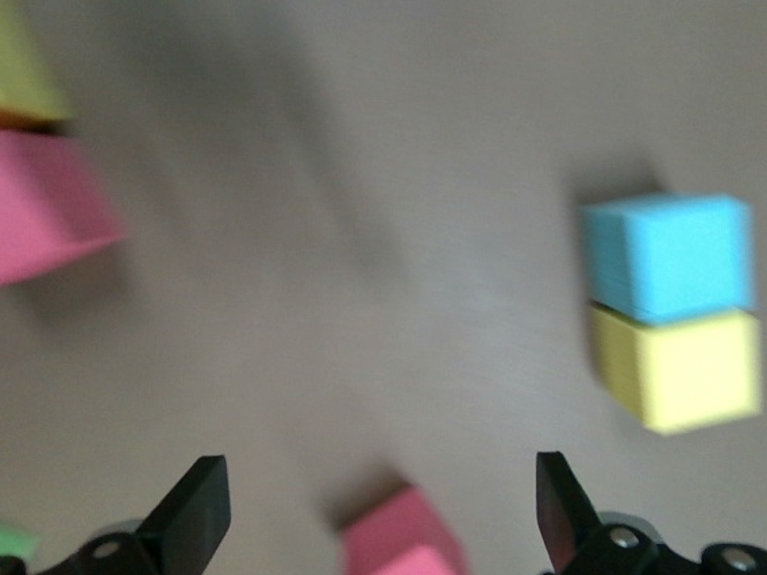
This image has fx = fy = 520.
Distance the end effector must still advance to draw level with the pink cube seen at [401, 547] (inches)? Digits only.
4.6
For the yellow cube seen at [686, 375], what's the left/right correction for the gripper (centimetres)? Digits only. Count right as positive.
+16.1
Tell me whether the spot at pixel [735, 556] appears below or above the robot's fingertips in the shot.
below
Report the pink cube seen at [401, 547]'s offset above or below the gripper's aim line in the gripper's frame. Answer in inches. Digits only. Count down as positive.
+4.4
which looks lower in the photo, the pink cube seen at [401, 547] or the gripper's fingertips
the pink cube seen at [401, 547]
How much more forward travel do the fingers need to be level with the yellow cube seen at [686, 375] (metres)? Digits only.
0.122
